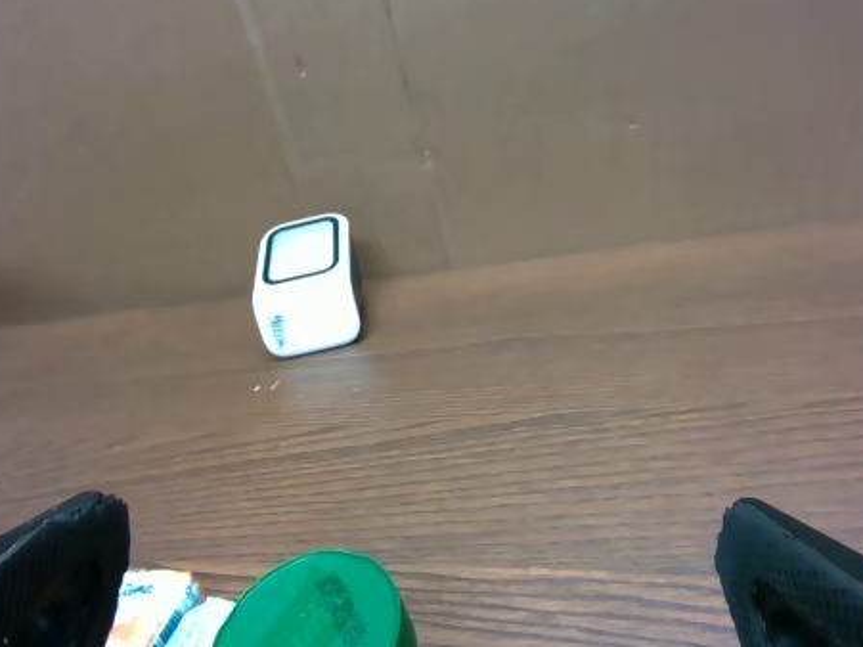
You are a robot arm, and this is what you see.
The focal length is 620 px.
gripper-frame offset to the green-lidded jar seen at (326, 602), in cm? Answer: 3.2 to the left, 10.2 down, 7.0 forward
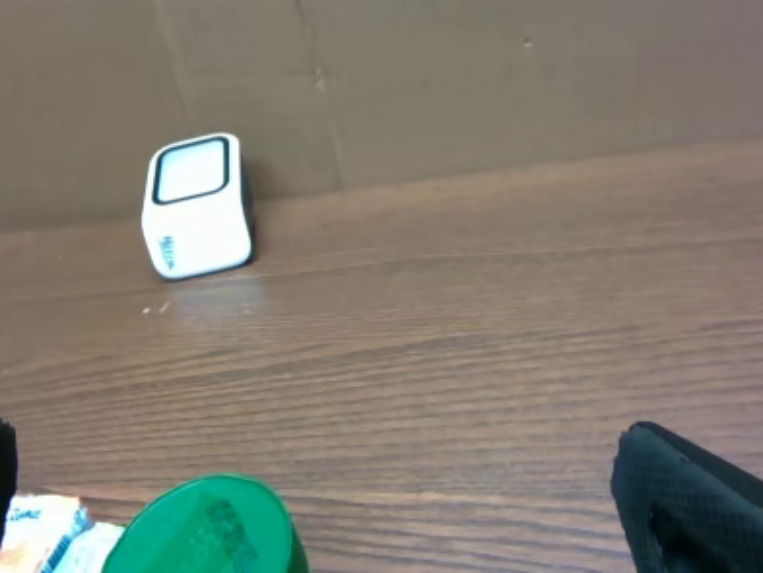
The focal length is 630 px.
gripper-frame offset to the green-lidded jar seen at (216, 527), in cm? Answer: 3.2 to the left, 10.2 down, 7.0 forward
